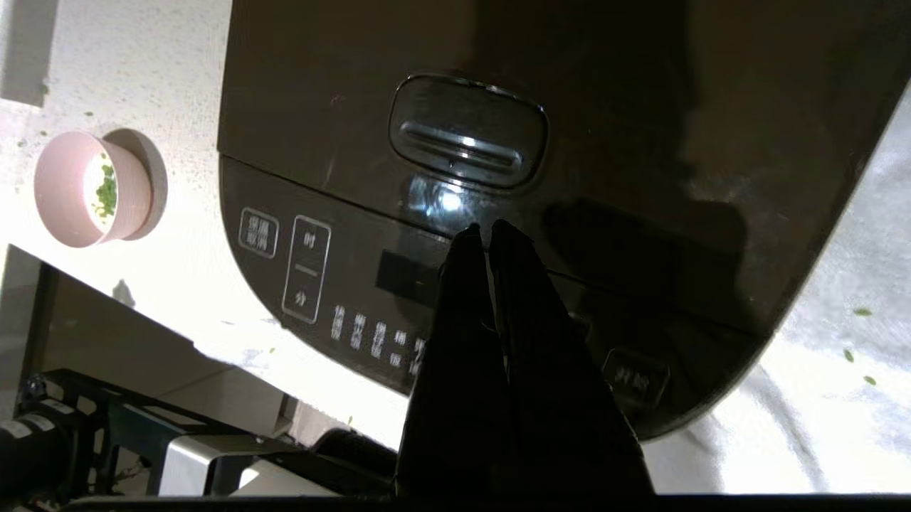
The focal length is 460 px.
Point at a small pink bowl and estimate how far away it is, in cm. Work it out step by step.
Pixel: (65, 158)
Endpoints: (36, 198), (147, 173)
Size in pixels = √((147 − 36)² + (198 − 173)²) = 114 px
Actual size ≈ 12.1 cm
Depth = focal length × actual size ÷ size in pixels = 460 × 12.1 ÷ 114 = 48.8 cm
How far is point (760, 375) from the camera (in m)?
0.312
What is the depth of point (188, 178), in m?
0.478
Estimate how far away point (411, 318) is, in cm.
18.7
